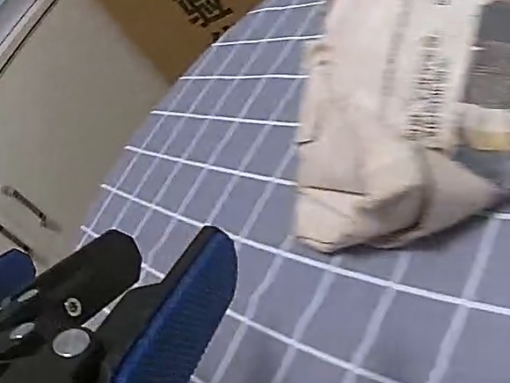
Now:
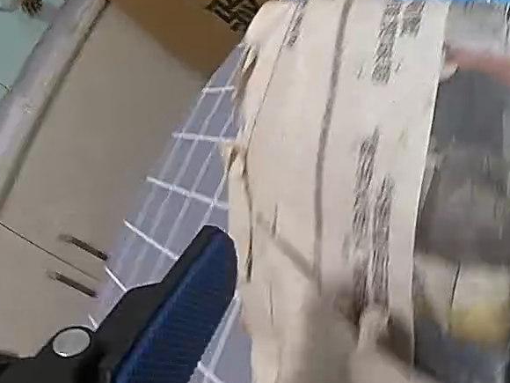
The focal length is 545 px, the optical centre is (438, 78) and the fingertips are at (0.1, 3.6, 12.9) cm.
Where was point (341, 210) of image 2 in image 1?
[407, 78]
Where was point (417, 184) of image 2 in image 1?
[463, 62]
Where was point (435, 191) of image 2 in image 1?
[473, 68]
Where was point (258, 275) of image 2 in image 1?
[326, 135]
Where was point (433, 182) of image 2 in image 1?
[472, 63]
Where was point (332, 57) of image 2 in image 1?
out of view
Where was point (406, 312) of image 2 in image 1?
[451, 138]
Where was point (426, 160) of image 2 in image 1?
[468, 51]
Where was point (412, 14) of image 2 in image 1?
out of view
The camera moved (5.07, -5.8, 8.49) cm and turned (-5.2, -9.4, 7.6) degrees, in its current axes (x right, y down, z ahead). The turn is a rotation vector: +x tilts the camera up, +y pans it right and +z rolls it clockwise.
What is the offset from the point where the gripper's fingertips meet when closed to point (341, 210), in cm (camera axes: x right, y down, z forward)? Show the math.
In image 1: (407, 78)
Lens distortion: small
With the camera's turn undone = (407, 78) rotated by (5.2, 9.4, -7.6) degrees = (493, 27)
Disparity in y = 27 − 210 = -183 px
Pixels from centre = 27 − 78 = -51 px
Depth = (focal length × move down − pixels from centre × move ahead) ÷ disparity = (545 × (-5.8) − (-51) × 8.49) ÷ (-183) = (-3161 − (-432.99)) ÷ (-183) = -2728.01 ÷ (-183) = 14.9 cm
Right of the camera = (x − centre x) × depth ÷ focal length = (341 − 438) × 14.9 ÷ 545 = -2.7 cm
Down from the camera = (y − centre y) × depth ÷ focal length = (210 − 78) × 14.9 ÷ 545 = 3.6 cm
Offset = (right, down, depth) − fingertips = (-2.7, 3.6, 14.9) − (0.1, 3.6, 12.9) = (-2.8, 0.0, 2.0) cm
Between the fingers? no
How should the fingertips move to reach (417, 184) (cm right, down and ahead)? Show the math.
In image 1: (463, 62)
Lens distortion: small
With the camera's turn undone = (463, 62) rotated by (5.2, 9.4, -7.6) degrees = (549, 2)
Disparity in y = 2 − 184 = -182 px
Pixels from centre = 2 − 78 = -76 px
Depth = (focal length × move down − pixels from centre × move ahead) ÷ disparity = (545 × (-5.8) − (-76) × 8.49) ÷ (-182) = (-3161 − (-645.24)) ÷ (-182) = -2515.76 ÷ (-182) = 13.8 cm
Right of the camera = (x − centre x) × depth ÷ focal length = (417 − 438) × 13.8 ÷ 545 = -0.5 cm
Down from the camera = (y − centre y) × depth ÷ focal length = (184 − 78) × 13.8 ÷ 545 = 2.7 cm
Offset = (right, down, depth) − fingertips = (-0.5, 2.7, 13.8) − (0.1, 3.6, 12.9) = (-0.6, -0.9, 0.9) cm
Between the fingers? maybe
